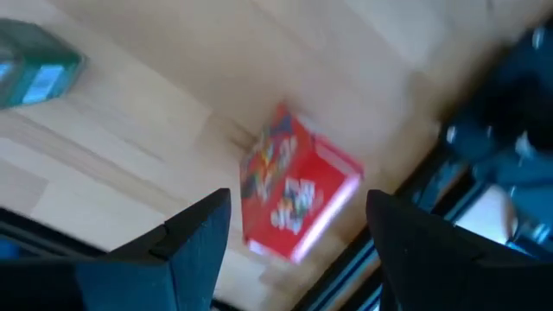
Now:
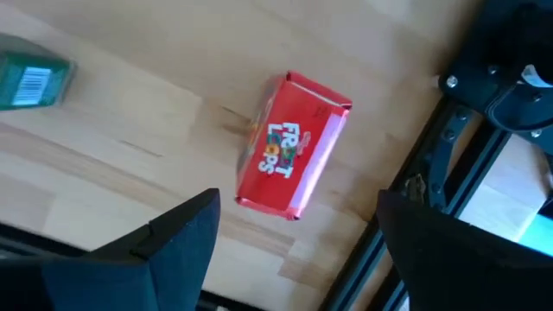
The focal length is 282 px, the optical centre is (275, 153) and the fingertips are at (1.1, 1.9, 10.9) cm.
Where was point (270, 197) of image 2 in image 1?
[278, 244]
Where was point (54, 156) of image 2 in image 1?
[53, 146]
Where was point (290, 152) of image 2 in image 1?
[302, 209]
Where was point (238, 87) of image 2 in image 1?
[248, 105]
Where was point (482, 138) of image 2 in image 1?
[462, 189]
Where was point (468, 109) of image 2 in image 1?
[459, 160]
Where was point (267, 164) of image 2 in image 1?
[279, 216]
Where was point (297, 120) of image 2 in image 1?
[313, 178]
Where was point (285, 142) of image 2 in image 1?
[299, 199]
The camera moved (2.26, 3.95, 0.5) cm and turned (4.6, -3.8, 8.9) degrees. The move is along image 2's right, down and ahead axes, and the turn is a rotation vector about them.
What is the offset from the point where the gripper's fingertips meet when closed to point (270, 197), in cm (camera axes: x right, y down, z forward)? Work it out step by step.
Same point in image 1: (278, 244)
Lens distortion: small
Corrected for the turn = (278, 244) rotated by (-4.6, 3.8, -8.9) degrees = (313, 267)
Disparity in y = 267 - 197 = 70 px
Pixels from centre = 267 - 153 = 114 px
Depth = (focal length · move down - pixels from centre · move ahead) / disparity = (282 · 3.95 - 114 · 0.5) / 70 = (1113.9 - 57) / 70 = 1056.9 / 70 = 15.1 cm
Right of the camera = (x - centre x) · depth / focal length = (270 - 275) · 15.1 / 282 = -0.3 cm
Down from the camera = (y - centre y) · depth / focal length = (197 - 153) · 15.1 / 282 = 2.4 cm
From the fingertips = (right, down, depth) - fingertips = (-0.3, 2.4, 15.1) - (1.1, 1.9, 10.9) = (-1.4, 0.5, 4.2) cm
Is that point where the fingertips would close? no
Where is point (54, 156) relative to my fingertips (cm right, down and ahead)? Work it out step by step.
Same point in image 1: (53, 146)
Lens distortion: small
Corrected for the turn = (53, 146) rotated by (-4.6, 3.8, -8.9) degrees = (84, 200)
Disparity in y = 200 - 156 = 44 px
Pixels from centre = 200 - 153 = 47 px
Depth = (focal length · move down - pixels from centre · move ahead) / disparity = (282 · 3.95 - 47 · 0.5) / 44 = (1113.9 - 23.5) / 44 = 1090.4 / 44 = 24.8 cm
Right of the camera ≈ -19.7 cm
Down from the camera ≈ 0.3 cm
From the fingertips = (right, down, depth) - fingertips = (-19.7, 0.3, 24.8) - (1.1, 1.9, 10.9) = (-20.8, -1.6, 13.9) cm
Is that point where the fingertips would close? no
